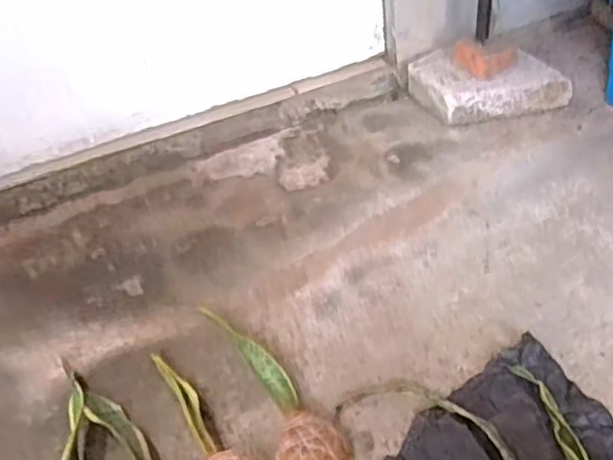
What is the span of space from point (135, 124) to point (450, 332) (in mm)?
640

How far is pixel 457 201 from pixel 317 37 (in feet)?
1.400

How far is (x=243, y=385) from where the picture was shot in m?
0.860

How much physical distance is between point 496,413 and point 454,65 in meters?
0.662

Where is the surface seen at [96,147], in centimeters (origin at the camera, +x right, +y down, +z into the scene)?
(-33.2, -13.7, 117.3)

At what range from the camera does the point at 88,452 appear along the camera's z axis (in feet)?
2.699

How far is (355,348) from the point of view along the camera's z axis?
871mm

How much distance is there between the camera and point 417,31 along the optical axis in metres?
1.238

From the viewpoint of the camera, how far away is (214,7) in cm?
116.2

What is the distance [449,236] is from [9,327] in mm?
602

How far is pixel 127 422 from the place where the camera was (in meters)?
0.827

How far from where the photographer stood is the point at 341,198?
1.090 meters

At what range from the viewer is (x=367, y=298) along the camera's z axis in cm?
92.9

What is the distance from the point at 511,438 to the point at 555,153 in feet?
1.820

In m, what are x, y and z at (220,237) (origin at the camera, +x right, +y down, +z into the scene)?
(-0.122, 0.010, 1.054)

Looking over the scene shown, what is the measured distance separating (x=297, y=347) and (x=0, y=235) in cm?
52.9

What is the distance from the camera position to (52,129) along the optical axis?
113.2cm

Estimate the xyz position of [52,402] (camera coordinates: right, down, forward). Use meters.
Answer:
(-0.291, 0.202, 0.881)

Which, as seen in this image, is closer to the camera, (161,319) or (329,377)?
(329,377)

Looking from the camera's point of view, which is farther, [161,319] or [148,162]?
[148,162]

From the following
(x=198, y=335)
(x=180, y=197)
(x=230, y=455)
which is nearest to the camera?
(x=230, y=455)

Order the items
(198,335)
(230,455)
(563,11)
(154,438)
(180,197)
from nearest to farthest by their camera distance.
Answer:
(230,455)
(154,438)
(198,335)
(180,197)
(563,11)

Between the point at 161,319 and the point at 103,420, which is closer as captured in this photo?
the point at 103,420
